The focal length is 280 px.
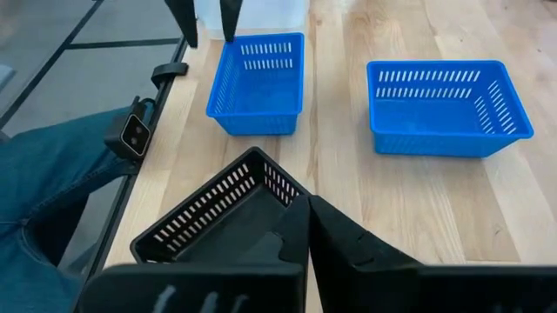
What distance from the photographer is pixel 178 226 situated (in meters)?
0.279

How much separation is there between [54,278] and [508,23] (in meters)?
0.846

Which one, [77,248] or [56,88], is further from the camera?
[56,88]

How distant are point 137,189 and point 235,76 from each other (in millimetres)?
202

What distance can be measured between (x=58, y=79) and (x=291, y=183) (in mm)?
2260

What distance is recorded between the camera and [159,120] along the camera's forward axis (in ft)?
1.321

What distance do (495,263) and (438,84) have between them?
0.208 meters

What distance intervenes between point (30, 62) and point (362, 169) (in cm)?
263.9

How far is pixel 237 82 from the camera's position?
410 millimetres

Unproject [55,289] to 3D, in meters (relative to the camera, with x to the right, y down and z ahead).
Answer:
(-0.374, 0.220, 0.467)

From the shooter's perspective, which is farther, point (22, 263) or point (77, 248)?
point (77, 248)

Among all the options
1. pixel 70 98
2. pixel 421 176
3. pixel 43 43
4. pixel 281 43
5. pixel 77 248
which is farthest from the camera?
pixel 43 43

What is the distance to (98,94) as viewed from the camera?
173.2 centimetres

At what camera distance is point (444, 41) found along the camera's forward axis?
42.3 centimetres

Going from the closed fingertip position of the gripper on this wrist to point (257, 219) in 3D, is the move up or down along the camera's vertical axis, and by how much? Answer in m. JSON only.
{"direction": "down", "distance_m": 0.047}

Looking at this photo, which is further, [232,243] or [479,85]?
[479,85]

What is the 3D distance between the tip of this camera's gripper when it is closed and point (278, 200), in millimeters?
204

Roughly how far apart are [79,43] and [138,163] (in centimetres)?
233.7

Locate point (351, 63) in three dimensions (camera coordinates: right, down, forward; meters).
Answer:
(0.107, -0.142, 0.421)

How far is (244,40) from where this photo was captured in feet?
1.300

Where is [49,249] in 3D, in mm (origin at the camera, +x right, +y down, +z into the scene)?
(-541, 216, 656)

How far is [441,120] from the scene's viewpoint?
1.119 ft

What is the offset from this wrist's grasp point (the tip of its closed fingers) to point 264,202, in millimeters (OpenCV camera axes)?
(-27, 30, 204)

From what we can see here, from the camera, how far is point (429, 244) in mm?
269

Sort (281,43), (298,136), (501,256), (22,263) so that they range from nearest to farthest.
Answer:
1. (501,256)
2. (298,136)
3. (281,43)
4. (22,263)

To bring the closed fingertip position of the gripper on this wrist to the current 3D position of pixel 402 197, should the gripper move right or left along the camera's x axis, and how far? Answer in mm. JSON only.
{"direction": "right", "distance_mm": 120}

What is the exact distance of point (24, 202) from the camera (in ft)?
1.914
